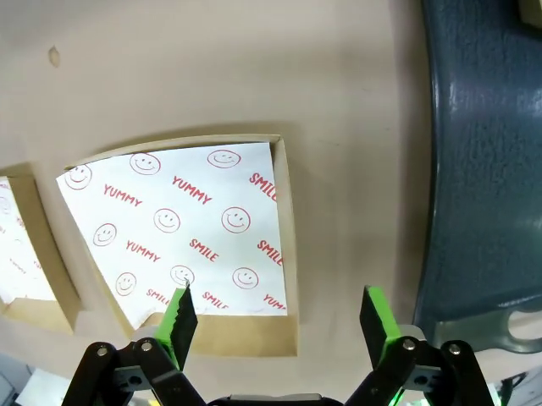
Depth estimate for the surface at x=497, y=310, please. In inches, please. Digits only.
7.7
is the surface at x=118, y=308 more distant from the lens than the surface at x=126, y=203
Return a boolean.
True
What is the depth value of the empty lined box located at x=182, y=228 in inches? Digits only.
7.6
